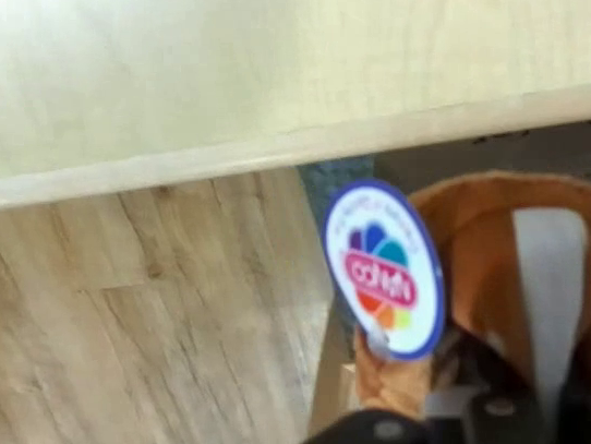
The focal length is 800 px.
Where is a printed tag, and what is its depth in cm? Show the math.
Position in the image: (380, 253)
Endpoints: (346, 187), (429, 353)
Size in pixels = sqrt((429 - 346)^2 + (353 - 187)^2) = 186 px
Physical size: about 3.5 cm
Distance from the camera = focal length * physical size / size in pixels = 800 * 3.5 / 186 = 15.1 cm
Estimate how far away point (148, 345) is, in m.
1.482
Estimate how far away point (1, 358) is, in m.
1.526
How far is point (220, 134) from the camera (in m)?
0.449
